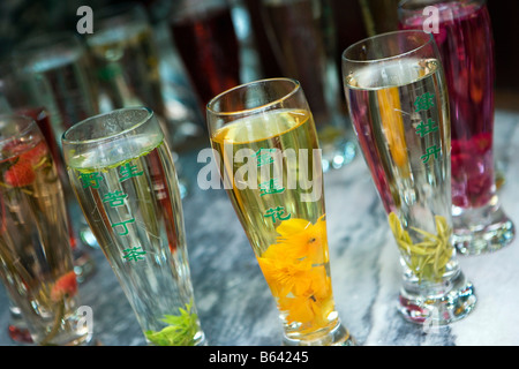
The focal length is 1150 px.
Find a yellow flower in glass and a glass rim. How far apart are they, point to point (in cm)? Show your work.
Yellow flower in glass: pixel (300, 272), depth ≈ 67.2 cm
Glass rim: pixel (256, 107), depth ≈ 63.7 cm
Difference across the image ≈ 9.8 cm
Depth difference = 67.2 − 63.7 = 3.5 cm
Distance = √(difference across the image² + depth difference²) = √(9.8² + 3.5²) = 10.4 cm
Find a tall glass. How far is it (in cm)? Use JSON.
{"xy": [410, 165], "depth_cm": 67.4}
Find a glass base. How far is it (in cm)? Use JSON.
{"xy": [438, 302], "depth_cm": 70.4}
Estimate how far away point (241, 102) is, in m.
0.665
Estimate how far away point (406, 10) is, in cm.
74.7
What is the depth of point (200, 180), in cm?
97.7
